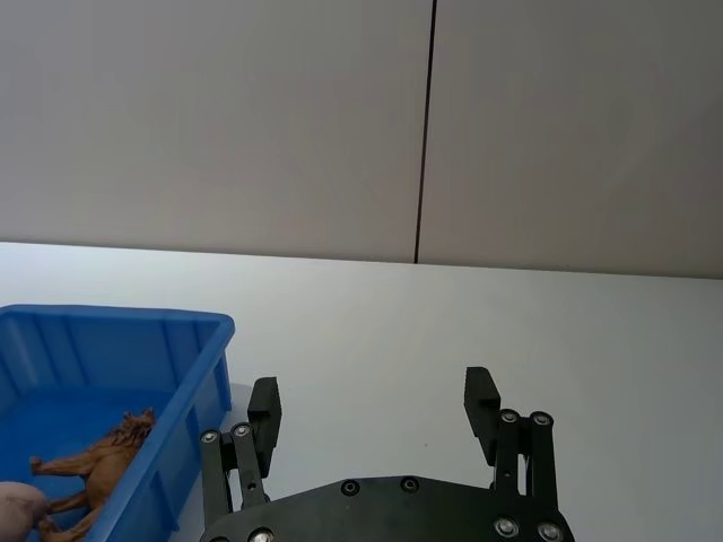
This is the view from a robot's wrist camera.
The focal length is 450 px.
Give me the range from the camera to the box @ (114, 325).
0.319 m
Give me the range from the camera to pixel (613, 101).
0.460 m
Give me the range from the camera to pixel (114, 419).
0.321 m
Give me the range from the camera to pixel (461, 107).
0.481 m
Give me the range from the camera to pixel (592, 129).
0.475 m
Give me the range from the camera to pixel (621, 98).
0.458 m
